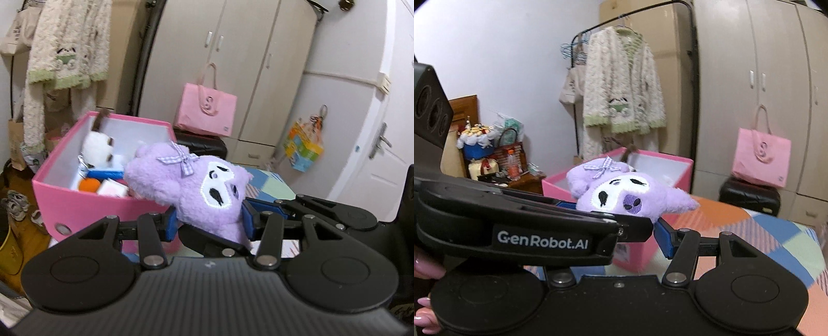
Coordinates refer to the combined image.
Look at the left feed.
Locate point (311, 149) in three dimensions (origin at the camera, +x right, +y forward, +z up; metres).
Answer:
(0.576, 0.976, 0.057)

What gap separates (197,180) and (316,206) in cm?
11.5

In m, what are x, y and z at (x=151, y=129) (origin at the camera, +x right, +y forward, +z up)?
(-0.137, 0.443, 0.073)

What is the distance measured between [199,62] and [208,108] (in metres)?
0.28

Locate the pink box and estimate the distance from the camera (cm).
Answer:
[103, 209], 18.9 cm

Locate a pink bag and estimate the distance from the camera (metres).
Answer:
[207, 113], 1.065 metres

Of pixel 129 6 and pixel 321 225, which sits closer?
pixel 321 225

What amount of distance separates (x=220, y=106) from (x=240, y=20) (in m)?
0.57

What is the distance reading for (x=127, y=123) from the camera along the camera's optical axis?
420mm

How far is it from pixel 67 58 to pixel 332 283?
0.99 metres

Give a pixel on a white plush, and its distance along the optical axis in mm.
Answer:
(99, 149), 340 mm

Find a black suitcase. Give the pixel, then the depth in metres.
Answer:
(201,146), 1.045 metres

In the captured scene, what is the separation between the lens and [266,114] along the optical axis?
1.30 m

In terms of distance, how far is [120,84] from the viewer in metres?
1.09

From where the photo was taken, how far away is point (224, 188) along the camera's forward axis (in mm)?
136

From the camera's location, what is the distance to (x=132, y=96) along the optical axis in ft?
4.26

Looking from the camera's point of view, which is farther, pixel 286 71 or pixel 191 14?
pixel 286 71

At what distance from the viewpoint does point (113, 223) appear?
84 millimetres

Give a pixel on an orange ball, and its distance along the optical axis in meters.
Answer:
(89,185), 0.277 meters

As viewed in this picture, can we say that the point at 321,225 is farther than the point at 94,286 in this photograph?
Yes

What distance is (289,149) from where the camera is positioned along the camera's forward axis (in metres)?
1.15

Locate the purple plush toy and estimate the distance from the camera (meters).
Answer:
(196, 190), 0.129 meters

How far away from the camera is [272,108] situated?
1284mm
